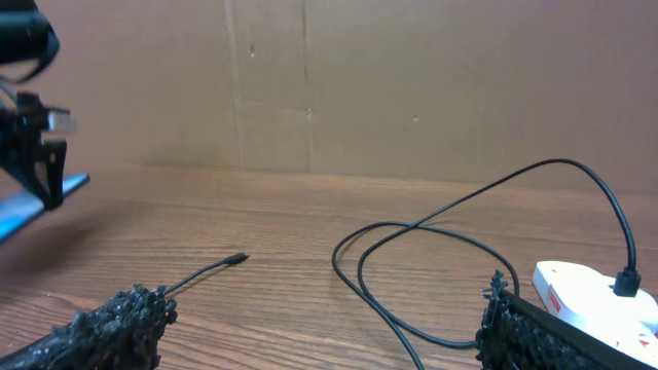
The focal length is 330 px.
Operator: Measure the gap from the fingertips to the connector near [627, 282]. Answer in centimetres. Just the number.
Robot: 29.2
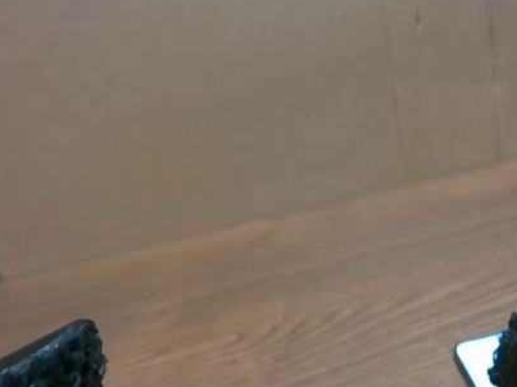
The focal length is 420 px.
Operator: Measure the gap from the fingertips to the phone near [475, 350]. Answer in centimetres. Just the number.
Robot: 27.9
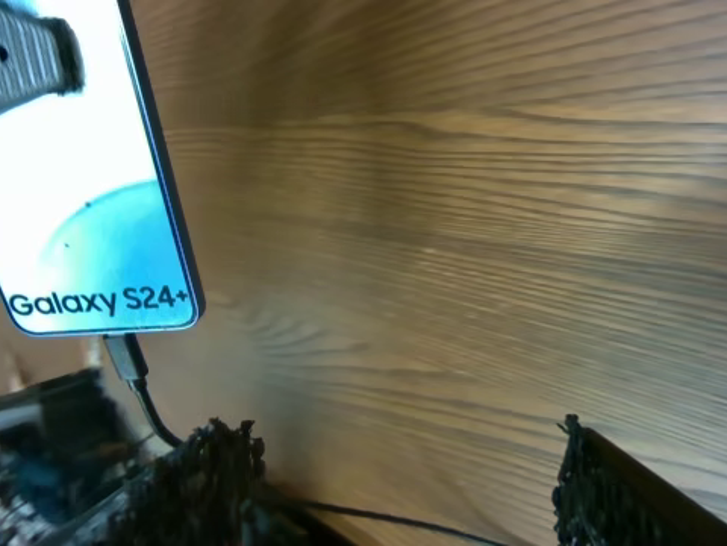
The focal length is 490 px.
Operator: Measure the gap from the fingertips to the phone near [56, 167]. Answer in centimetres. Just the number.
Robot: 15.2
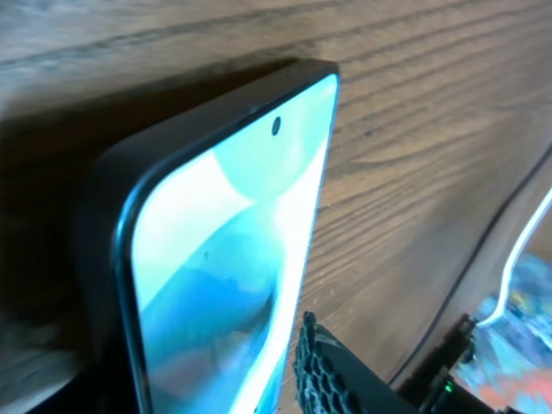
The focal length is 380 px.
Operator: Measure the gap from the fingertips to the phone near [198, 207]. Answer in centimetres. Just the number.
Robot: 4.9
